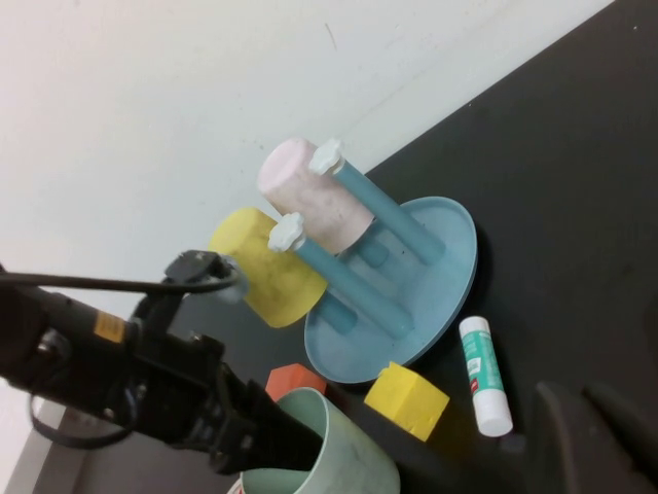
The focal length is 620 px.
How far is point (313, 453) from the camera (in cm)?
34.0
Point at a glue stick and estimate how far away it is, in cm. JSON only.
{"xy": [489, 398], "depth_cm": 32.4}
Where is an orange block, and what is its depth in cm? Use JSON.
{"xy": [289, 378], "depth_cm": 43.2}
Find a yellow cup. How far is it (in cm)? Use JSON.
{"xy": [286, 287], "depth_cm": 40.9}
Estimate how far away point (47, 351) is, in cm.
27.6
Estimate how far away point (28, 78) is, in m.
0.518
